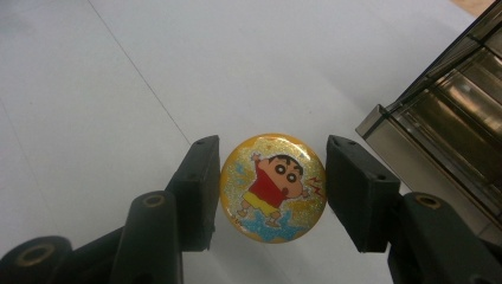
- Before I do anything, I need to know how wide the round badge is. I need it in cm. Roughly is fine. Format: JSON
- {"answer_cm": 3}
- If I'm looking through this camera, how far away is the round badge? I need it in cm. Roughly is fine. Format: JSON
- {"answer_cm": 8}
